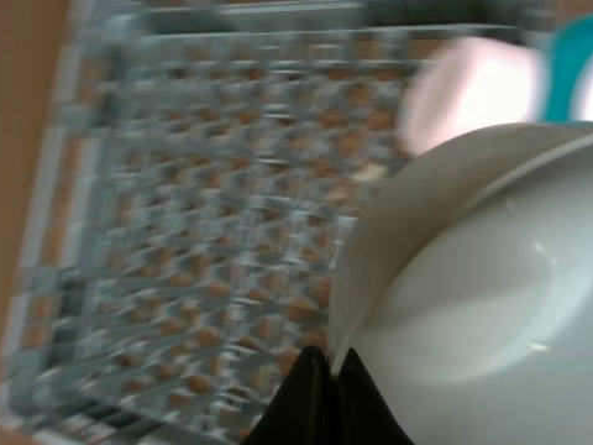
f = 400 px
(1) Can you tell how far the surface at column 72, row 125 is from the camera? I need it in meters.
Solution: 0.482 m
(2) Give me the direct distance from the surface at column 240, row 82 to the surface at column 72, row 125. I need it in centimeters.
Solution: 19.9 cm
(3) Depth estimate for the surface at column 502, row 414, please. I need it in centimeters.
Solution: 14.6 cm
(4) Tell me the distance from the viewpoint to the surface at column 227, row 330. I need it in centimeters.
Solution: 44.8 cm
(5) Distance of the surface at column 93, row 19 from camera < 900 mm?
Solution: Yep
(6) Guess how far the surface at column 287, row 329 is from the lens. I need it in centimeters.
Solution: 42.1 cm
